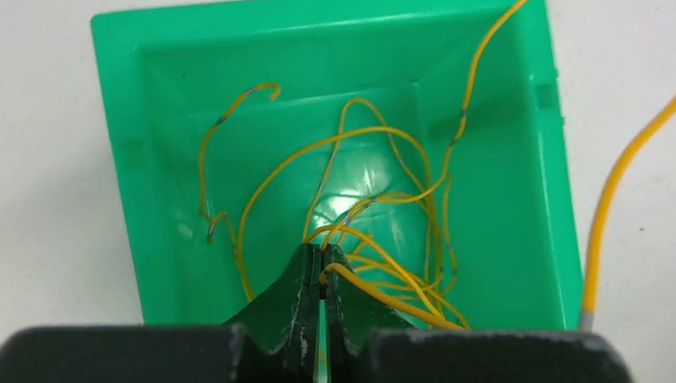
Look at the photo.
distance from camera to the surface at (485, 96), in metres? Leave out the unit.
0.143
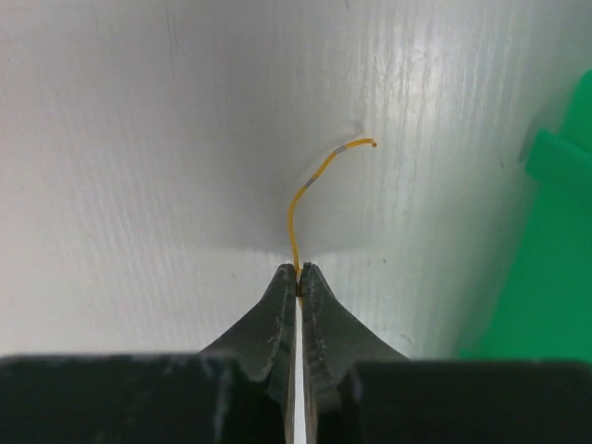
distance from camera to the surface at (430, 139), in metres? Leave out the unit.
0.141
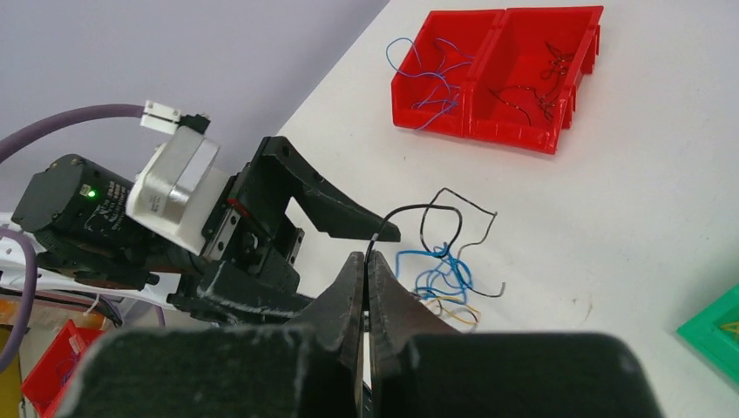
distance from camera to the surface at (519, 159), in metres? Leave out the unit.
0.498
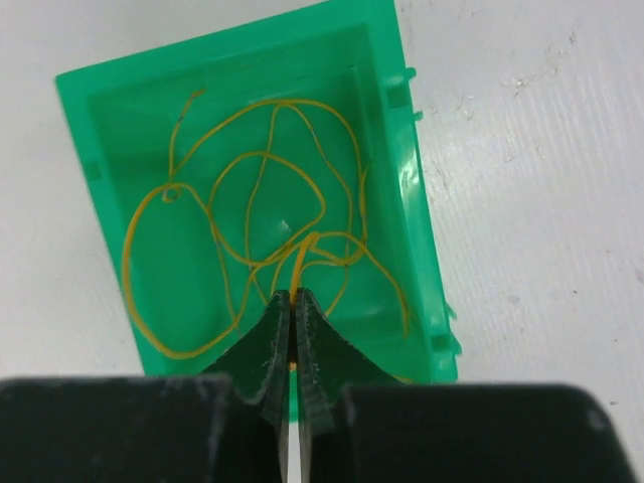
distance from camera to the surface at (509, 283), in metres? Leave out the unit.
0.239
